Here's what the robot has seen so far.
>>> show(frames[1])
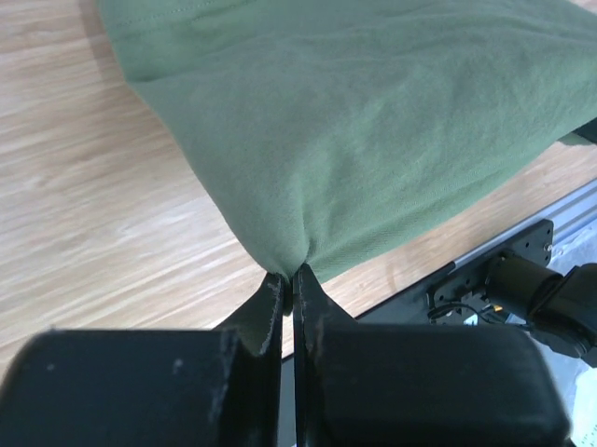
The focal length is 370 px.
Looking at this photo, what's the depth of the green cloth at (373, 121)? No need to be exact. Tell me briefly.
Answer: 0.14 metres.
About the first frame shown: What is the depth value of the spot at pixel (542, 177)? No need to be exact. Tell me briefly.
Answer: Estimated at 0.43 metres.
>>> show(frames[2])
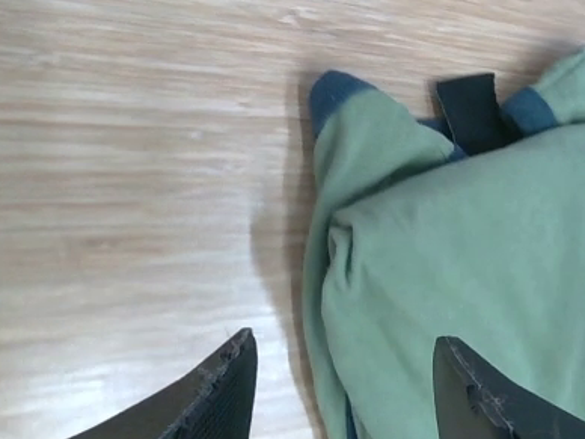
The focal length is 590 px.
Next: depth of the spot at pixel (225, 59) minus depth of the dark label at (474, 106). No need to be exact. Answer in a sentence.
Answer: My estimate is -0.04 metres.
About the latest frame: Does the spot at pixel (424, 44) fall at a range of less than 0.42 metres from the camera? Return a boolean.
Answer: True
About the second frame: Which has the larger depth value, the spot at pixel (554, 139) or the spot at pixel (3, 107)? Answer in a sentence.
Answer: The spot at pixel (554, 139) is the more distant one.
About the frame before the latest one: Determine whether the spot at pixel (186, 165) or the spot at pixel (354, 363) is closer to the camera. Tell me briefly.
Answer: The spot at pixel (354, 363), by the look of it.
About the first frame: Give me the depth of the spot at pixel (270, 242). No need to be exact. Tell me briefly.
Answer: Approximately 0.13 metres.
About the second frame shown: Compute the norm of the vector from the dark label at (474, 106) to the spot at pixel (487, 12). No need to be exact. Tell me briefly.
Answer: Close to 0.05 metres.
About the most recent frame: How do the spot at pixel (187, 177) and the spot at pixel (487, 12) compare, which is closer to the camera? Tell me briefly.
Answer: The spot at pixel (187, 177).
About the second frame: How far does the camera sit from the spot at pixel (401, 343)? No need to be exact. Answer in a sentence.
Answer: The camera is 0.23 metres from the spot at pixel (401, 343).
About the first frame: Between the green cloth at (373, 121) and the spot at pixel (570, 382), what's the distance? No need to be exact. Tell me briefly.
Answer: Approximately 0.76 metres.
